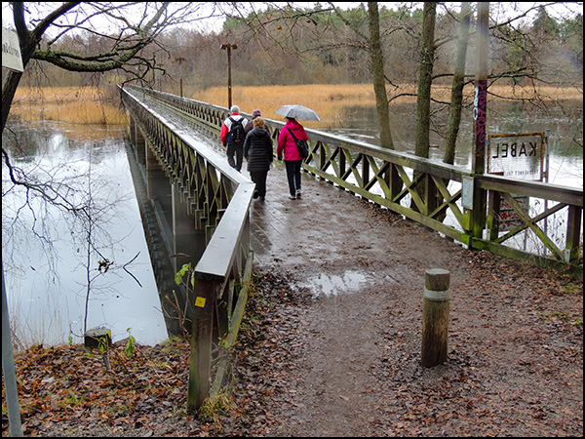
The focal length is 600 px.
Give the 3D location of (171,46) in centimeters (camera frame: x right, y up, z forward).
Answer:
(-191, 272, 946)

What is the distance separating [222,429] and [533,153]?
234 inches

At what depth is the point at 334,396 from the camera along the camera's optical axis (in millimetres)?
4367

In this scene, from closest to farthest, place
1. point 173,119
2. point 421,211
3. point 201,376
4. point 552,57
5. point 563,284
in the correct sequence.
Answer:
point 201,376 < point 563,284 < point 421,211 < point 552,57 < point 173,119

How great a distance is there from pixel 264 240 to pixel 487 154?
10.6 feet

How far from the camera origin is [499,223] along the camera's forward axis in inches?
290

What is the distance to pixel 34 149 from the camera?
78.6 feet

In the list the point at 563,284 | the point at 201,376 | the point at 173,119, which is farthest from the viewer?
the point at 173,119

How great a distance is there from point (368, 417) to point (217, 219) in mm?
4952

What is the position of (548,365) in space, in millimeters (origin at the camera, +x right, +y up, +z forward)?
(1908, -1086, 4488)

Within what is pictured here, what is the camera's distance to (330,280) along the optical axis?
7004 mm

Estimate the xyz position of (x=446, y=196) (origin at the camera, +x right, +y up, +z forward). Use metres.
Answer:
(2.12, 0.32, 8.31)

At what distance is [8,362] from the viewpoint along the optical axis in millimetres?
3109

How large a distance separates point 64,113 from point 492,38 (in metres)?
38.7

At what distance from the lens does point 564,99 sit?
36.6 feet

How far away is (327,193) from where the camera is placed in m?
12.1

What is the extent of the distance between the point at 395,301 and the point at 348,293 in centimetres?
55

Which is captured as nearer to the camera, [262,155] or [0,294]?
[0,294]

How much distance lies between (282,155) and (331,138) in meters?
3.87

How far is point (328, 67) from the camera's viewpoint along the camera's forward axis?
1972 inches

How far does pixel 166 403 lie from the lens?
402 centimetres

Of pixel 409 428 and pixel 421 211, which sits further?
pixel 421 211

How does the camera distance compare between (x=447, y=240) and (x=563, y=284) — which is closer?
(x=563, y=284)
